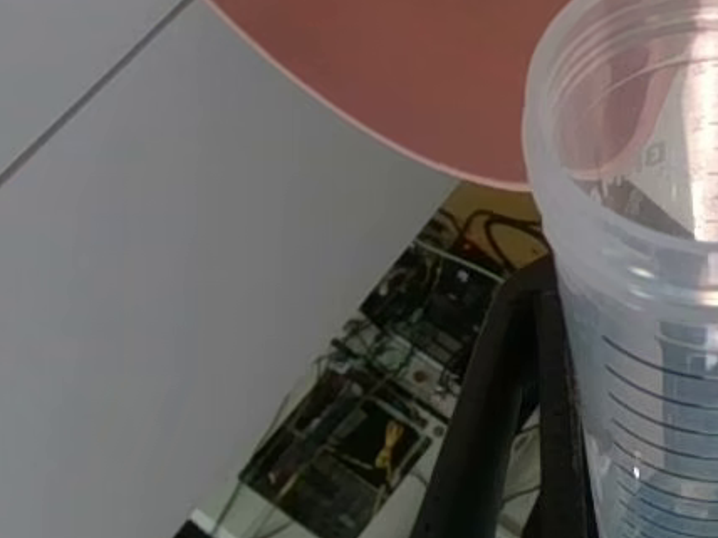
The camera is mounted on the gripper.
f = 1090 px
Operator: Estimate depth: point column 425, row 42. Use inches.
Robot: 10.9
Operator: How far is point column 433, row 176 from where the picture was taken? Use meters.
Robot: 0.780
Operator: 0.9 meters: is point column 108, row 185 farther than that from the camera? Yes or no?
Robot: No.
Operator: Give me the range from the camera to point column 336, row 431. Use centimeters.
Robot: 263.6
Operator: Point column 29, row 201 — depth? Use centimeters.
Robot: 43.4
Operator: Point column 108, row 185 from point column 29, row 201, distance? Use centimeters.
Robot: 4.1
